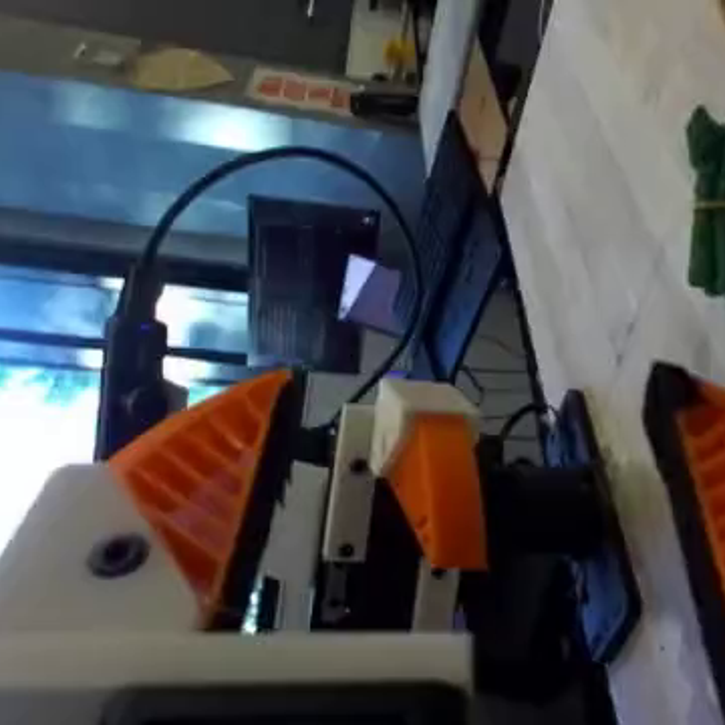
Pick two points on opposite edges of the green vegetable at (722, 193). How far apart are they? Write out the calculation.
Actual size ~ 9.2 cm
Edge pixels: (722, 123), (722, 297)
Apparent size = 297 - 123 = 174 px
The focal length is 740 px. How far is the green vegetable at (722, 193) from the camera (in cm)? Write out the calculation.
Depth = focal length * actual size / apparent size = 740 * 9.2 / 174 = 39.1 cm
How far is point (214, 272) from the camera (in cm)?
358.7
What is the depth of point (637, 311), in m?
0.51
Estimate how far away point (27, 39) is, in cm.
313.1
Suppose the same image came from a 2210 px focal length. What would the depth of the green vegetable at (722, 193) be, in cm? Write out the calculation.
Depth = focal length * actual size / apparent size = 2210 * 9.2 / 174 = 116.9 cm
